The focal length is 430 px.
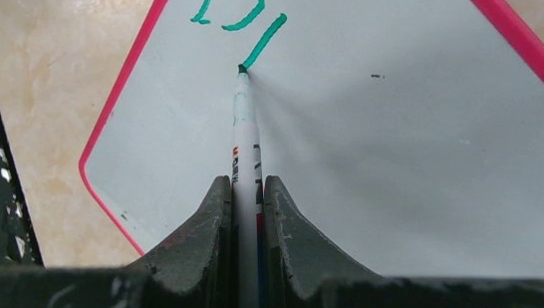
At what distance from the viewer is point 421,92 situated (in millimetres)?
141

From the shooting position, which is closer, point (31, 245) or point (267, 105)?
point (267, 105)

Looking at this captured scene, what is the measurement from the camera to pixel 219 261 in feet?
0.256

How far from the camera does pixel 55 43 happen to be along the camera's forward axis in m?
0.351

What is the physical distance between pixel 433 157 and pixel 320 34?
59 mm

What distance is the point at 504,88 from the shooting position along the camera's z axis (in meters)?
0.125

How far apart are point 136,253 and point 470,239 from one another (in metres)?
0.276

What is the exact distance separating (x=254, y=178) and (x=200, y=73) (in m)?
0.077

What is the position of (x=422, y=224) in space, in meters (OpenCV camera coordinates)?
(0.060, 0.028, 0.173)

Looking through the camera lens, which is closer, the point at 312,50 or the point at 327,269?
the point at 327,269

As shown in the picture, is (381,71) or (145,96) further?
(145,96)

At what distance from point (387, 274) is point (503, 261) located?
0.052 m

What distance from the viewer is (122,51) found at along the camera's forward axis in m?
0.352

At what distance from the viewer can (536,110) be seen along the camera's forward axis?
0.403 ft

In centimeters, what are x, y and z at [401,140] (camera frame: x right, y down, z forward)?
(4.7, -0.5, 15.6)

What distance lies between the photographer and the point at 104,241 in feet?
1.179

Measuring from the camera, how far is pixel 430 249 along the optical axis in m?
0.177
